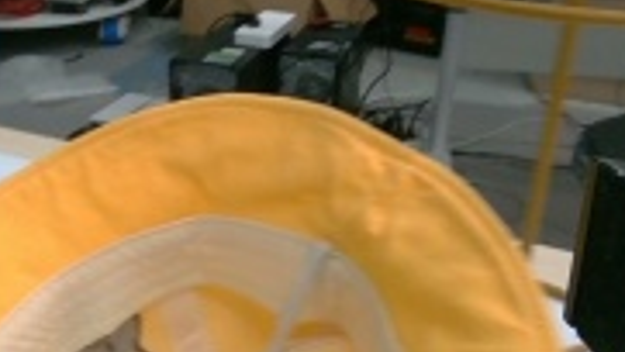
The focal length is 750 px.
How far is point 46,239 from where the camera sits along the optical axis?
0.878ft

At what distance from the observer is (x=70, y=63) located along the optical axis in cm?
262.7

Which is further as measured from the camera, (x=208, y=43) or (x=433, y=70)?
(x=433, y=70)

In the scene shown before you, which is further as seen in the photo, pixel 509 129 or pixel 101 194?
pixel 509 129

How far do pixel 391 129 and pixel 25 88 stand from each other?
3.944ft

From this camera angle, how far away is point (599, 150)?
1.135 metres

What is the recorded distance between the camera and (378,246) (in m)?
0.234

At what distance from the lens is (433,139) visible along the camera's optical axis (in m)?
1.916

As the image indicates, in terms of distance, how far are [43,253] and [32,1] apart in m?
2.749

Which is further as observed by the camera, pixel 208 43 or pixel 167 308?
pixel 208 43

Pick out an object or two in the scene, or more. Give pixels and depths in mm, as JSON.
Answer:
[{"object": "hat", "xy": [274, 329], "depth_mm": 273}]

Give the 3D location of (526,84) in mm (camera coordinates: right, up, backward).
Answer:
(706, 310, -2671)

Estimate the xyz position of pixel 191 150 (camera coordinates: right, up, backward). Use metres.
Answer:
(-0.045, 0.010, -0.276)

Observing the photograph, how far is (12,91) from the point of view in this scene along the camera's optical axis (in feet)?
7.757

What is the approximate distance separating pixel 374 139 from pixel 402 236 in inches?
1.51

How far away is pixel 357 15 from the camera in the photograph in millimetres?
2727

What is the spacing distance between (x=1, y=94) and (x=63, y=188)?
2.256 meters

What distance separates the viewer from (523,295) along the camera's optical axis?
206 millimetres
